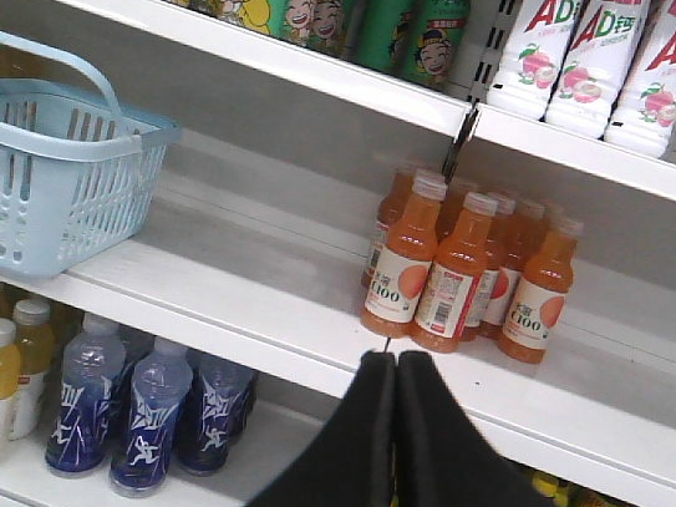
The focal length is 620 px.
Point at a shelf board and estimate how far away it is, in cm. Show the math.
Position in the image: (333, 76)
Edges: (227, 59), (238, 28)
Apparent size = sqrt((238 - 227)**2 + (59 - 28)**2) = 33 px
Physical size ~ 2.9 cm
Distance = focal length * physical size / apparent size = 620 * 2.9 / 33 = 54.5 cm
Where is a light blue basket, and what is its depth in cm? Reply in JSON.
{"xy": [81, 157], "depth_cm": 56.7}
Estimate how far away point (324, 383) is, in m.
0.644
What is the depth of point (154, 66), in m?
0.939
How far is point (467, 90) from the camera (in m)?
0.881
